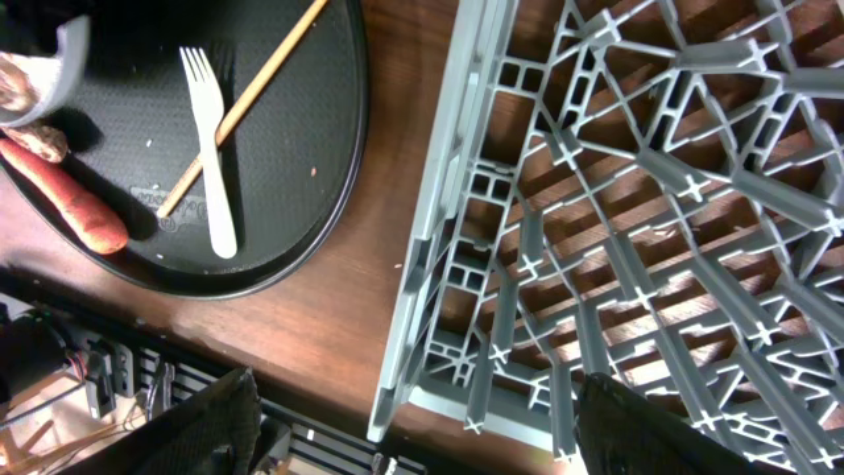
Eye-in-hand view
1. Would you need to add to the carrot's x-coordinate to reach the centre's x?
yes
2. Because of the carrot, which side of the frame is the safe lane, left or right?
right
